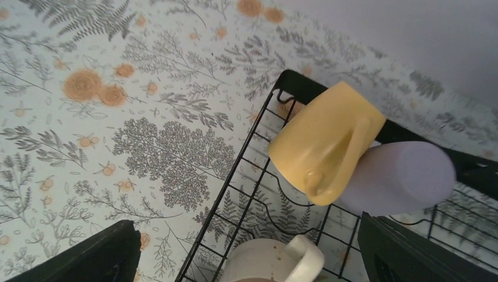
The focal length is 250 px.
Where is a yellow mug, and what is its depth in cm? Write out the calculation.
Location: (319, 146)
Edges: (291, 184), (365, 100)
Size in pixels = √((365 − 291)² + (184 − 100)²) = 112 px
True size ≈ 10.3 cm
Distance from the camera = focal length × true size / size in pixels = 250 × 10.3 / 112 = 23.0 cm
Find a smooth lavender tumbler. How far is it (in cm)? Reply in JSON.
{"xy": [403, 179], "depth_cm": 20.8}
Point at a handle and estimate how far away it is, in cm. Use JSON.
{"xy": [303, 251], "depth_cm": 22.3}
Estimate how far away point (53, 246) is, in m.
0.277
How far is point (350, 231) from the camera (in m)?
0.318
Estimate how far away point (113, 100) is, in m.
0.327
